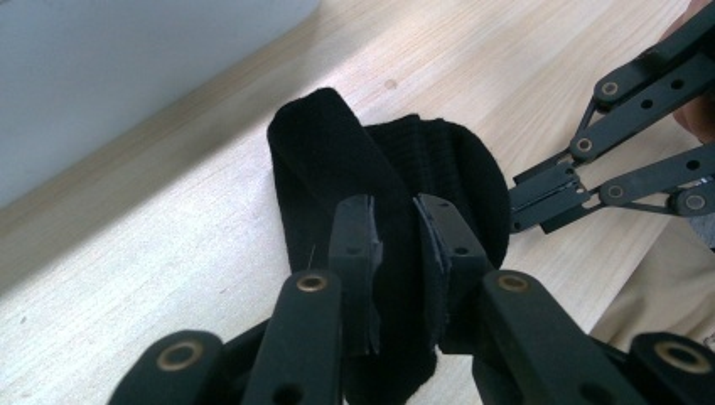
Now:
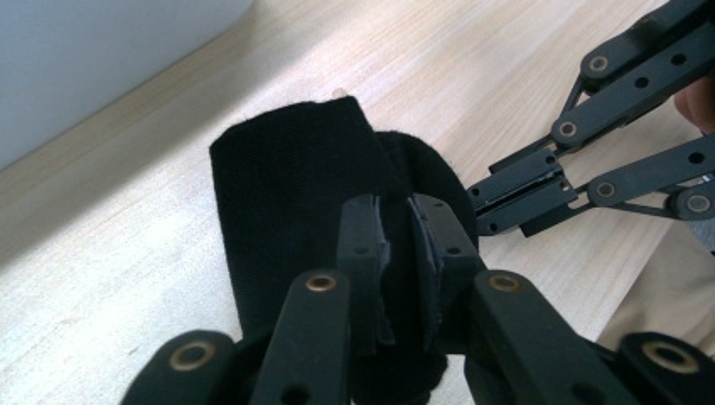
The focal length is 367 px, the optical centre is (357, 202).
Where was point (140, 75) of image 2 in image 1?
[229, 60]
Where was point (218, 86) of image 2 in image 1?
[288, 74]
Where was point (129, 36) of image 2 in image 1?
[232, 27]
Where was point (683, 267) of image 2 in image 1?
[684, 256]
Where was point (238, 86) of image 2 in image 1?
[305, 74]
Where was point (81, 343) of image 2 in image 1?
[181, 284]
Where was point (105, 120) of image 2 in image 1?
[195, 99]
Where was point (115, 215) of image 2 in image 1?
[205, 179]
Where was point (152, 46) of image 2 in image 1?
[244, 36]
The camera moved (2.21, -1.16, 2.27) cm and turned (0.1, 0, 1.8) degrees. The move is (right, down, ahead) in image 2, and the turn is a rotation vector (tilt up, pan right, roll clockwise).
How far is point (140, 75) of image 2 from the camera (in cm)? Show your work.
In image 1: (229, 60)
Lens distortion: small
Corrected for the turn = (229, 60) rotated by (-0.1, 0, -1.8) degrees = (225, 65)
Parallax in x = 225 − 140 = 85 px
Pixels from centre = 225 − 357 = -132 px
Depth = (focal length × move right − pixels from centre × move ahead) ÷ parallax = (367 × 2.21 − (-132) × 2.27) ÷ 85 = (811.07 − (-299.64)) ÷ 85 = 1110.71 ÷ 85 = 13.1 cm
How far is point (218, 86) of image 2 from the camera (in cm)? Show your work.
In image 1: (288, 74)
Lens distortion: small
Corrected for the turn = (288, 74) rotated by (-0.1, 0, -1.8) degrees = (284, 77)
Parallax in x = 284 − 218 = 66 px
Pixels from centre = 284 − 357 = -73 px
Depth = (focal length × move right − pixels from centre × move ahead) ÷ parallax = (367 × 2.21 − (-73) × 2.27) ÷ 66 = (811.07 − (-165.71)) ÷ 66 = 976.78 ÷ 66 = 14.8 cm
